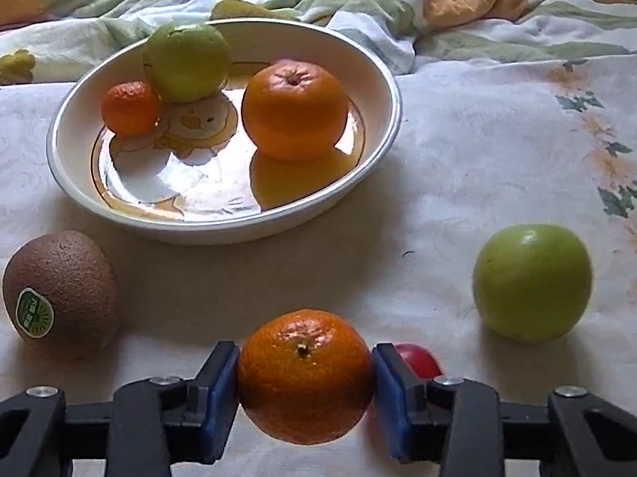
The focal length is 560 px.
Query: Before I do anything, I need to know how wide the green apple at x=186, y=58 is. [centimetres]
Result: It's about 5 centimetres across.
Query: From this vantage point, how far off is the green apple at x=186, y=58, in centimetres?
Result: I'd say 32 centimetres.
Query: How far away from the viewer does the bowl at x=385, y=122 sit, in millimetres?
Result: Depth: 291 millimetres.
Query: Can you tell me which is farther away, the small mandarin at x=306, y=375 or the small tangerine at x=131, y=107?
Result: That would be the small tangerine.
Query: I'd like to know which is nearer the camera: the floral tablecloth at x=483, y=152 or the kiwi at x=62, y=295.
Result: The kiwi is closest.
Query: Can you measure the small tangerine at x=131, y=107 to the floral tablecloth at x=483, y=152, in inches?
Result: The distance is about 8 inches.
